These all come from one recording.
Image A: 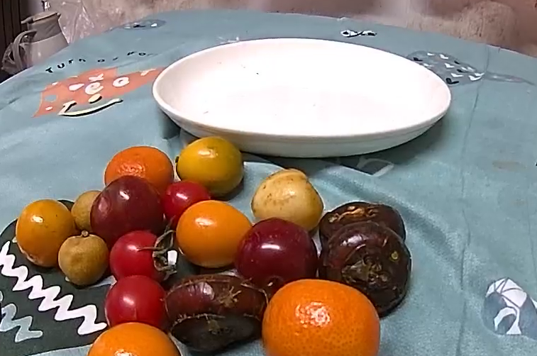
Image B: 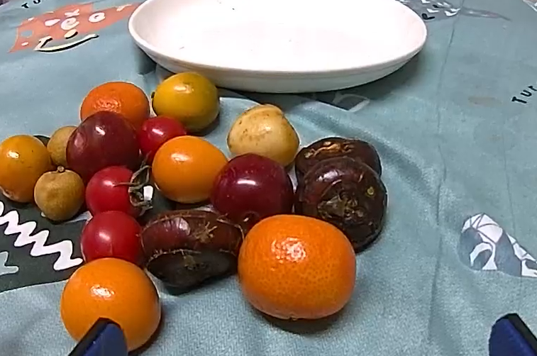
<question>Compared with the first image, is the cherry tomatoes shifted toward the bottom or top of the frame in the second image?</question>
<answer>top</answer>
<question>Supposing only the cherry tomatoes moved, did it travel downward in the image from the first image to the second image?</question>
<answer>no</answer>
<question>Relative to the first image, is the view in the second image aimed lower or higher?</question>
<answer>lower</answer>
